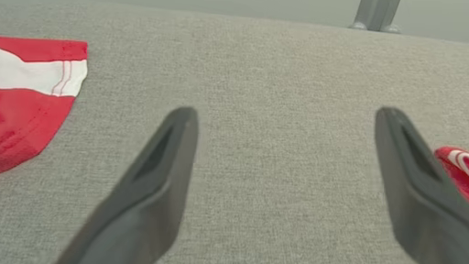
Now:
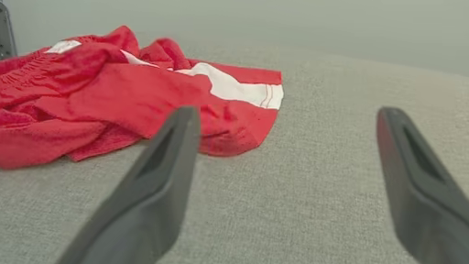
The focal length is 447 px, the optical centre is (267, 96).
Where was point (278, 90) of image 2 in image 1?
[80, 67]
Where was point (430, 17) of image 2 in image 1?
out of view
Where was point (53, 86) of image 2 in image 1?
out of view
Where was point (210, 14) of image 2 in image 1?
out of view
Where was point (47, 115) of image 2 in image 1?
out of view
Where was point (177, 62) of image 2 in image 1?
out of view
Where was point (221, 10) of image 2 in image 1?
out of view
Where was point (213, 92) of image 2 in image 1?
out of view
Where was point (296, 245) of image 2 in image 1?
out of view
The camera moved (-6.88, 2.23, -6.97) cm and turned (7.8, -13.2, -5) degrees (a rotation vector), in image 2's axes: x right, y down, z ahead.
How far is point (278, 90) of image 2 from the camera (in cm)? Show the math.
In image 1: (80, 67)
Lens distortion: small
With the camera's turn undone = (80, 67) rotated by (-7.8, 13.2, 5) degrees = (193, 117)
Shift in x = 193 - 278 = -85 px
Pixels from centre = 193 - 267 = -74 px
Depth = (focal length * move right - pixels from centre * move ahead) / shift = (447 * (-6.88) - (-74) * (-6.97)) / (-85) = (-3075.36 - 515.78) / (-85) = -3591.14 / (-85) = 42.2 cm
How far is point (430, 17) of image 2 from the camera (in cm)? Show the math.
In image 1: out of view, so can't triangulate
Estimated depth: about 78.4 cm
